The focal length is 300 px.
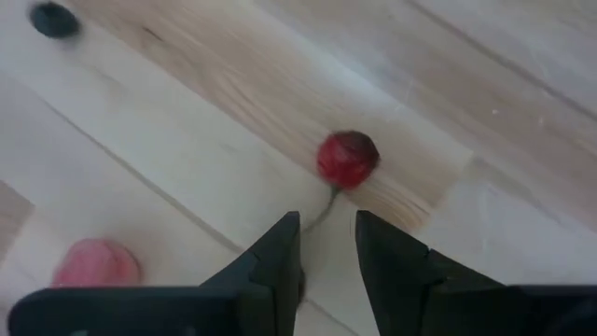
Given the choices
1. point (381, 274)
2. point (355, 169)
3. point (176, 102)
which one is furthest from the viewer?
point (176, 102)

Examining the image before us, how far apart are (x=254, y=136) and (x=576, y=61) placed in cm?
12.5

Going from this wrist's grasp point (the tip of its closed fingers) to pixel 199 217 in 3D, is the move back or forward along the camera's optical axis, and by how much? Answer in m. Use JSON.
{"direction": "forward", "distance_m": 0.022}

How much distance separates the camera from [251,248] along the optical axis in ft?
0.248

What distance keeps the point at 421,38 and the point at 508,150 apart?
0.178ft

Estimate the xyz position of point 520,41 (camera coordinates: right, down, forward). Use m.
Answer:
(0.083, -0.048, 0.112)

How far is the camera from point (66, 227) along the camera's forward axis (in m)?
0.140

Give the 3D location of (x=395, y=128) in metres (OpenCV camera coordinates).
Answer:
(0.038, -0.016, 0.119)

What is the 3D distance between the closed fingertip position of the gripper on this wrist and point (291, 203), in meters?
0.022

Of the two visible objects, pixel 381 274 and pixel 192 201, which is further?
pixel 192 201

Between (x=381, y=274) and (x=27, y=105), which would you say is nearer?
(x=381, y=274)

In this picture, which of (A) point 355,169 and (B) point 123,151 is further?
(B) point 123,151

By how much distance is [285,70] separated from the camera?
12.4cm

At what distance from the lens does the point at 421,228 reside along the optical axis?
0.393 feet

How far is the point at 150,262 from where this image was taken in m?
0.135

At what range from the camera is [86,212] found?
0.138 metres

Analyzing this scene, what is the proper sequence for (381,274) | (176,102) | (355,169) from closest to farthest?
(381,274)
(355,169)
(176,102)

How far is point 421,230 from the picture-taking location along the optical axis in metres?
0.120

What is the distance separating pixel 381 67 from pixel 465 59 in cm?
3.1

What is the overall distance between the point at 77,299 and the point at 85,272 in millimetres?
101

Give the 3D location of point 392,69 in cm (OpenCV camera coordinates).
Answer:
(3.6, -3.9, 11.9)

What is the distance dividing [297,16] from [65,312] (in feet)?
0.394

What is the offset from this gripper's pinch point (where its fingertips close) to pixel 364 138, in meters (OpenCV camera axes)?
(0.014, -0.030, 0.005)

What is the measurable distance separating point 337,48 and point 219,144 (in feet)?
0.204

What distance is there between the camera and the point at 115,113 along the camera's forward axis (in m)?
0.134

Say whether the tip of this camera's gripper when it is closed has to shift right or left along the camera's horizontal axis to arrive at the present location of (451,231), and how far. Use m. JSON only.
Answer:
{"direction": "right", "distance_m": 0.049}

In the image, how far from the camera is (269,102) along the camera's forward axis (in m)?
0.125
